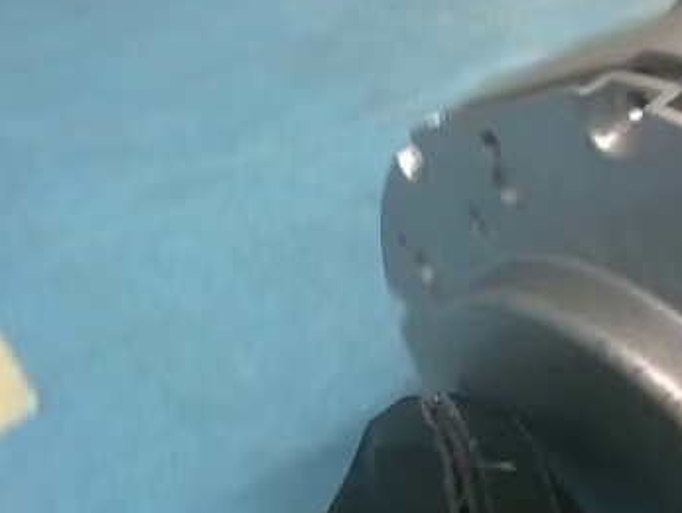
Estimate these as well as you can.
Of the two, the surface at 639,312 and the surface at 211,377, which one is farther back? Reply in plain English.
The surface at 211,377 is more distant.
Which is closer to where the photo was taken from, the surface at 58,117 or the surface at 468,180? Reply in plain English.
The surface at 468,180, it seems.
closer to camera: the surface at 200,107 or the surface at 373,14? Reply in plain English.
The surface at 200,107 is nearer.
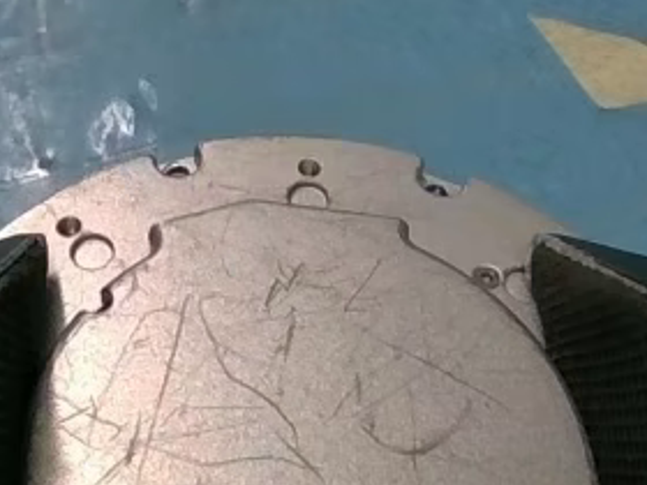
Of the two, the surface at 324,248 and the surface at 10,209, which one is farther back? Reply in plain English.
The surface at 10,209 is more distant.
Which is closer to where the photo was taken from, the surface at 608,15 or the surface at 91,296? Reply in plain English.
The surface at 91,296, it seems.
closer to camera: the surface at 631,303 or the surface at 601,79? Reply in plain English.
The surface at 631,303 is nearer.
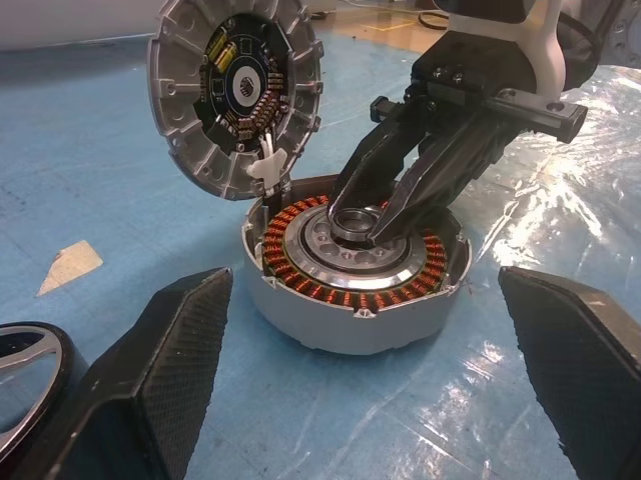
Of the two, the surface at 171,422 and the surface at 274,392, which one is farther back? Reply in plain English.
The surface at 274,392 is more distant.
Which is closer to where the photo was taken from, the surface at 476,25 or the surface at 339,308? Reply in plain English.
The surface at 339,308, it seems.
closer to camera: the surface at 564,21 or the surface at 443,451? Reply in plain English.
The surface at 443,451 is nearer.
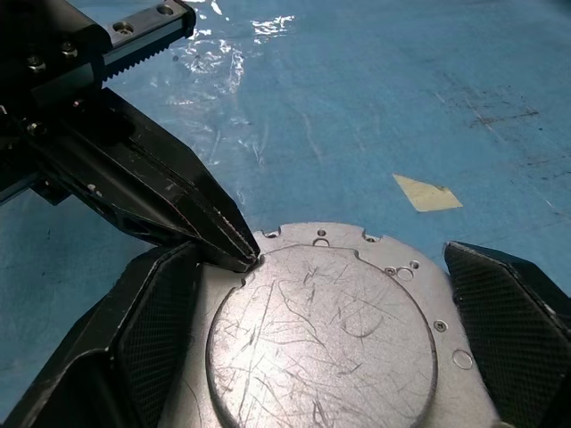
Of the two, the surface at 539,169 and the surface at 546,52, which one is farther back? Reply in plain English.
The surface at 546,52 is more distant.
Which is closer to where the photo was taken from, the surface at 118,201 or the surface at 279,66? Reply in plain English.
The surface at 118,201, it seems.
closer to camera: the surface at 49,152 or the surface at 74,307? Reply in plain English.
The surface at 49,152 is nearer.
